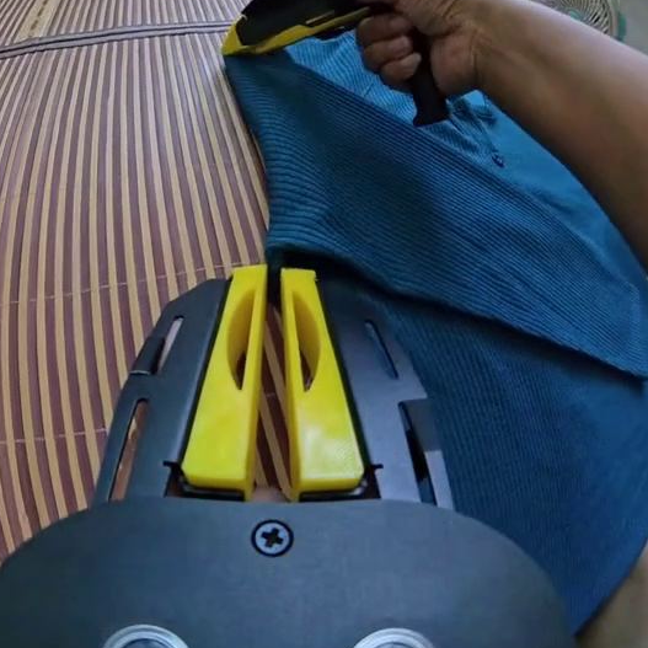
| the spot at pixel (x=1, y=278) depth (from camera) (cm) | 16 |
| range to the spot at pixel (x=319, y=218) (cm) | 21 |
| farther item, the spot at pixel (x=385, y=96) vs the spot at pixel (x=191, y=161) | spot at pixel (x=385, y=96) |
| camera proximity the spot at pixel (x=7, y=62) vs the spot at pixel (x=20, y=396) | spot at pixel (x=20, y=396) |
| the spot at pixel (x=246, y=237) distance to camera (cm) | 22 |
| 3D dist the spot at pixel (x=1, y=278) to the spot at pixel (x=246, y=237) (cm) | 17 |
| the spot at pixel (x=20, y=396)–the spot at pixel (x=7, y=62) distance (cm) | 37 |
